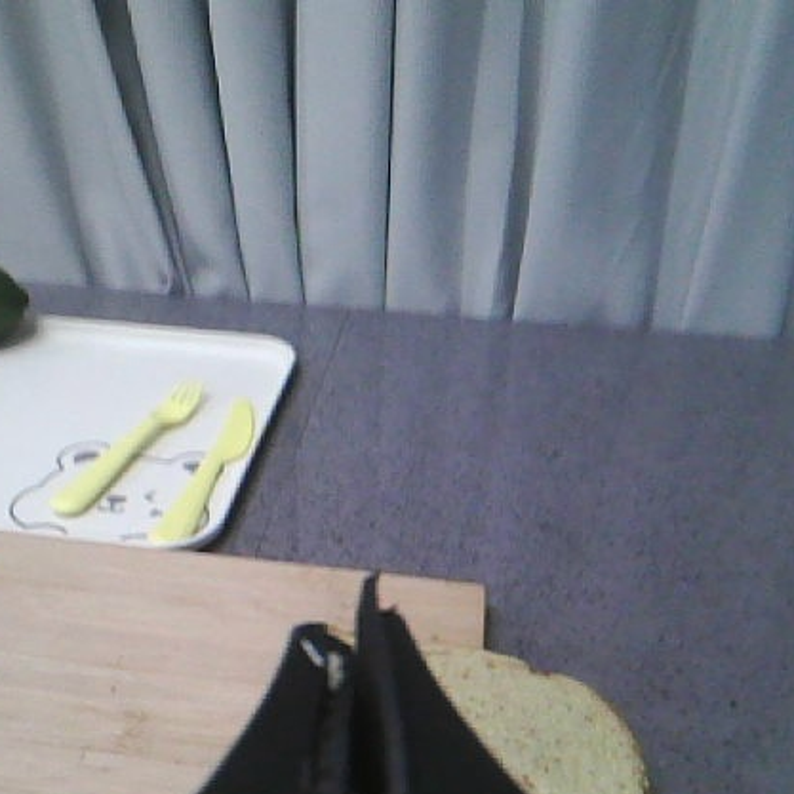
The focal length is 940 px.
- From the jaws, how far left or right is the bread? Tell me briefly.
- 8.2cm to the right or so.
- If I want the jaws centered on the bread vertically in the wrist view, how far up or down do I go? Tell me briefly.
- 17.1cm down relative to the gripper axis.
- What forward advance puts the fingertips level with the bread? Tell me briefly.
- Around 21.5cm forward.
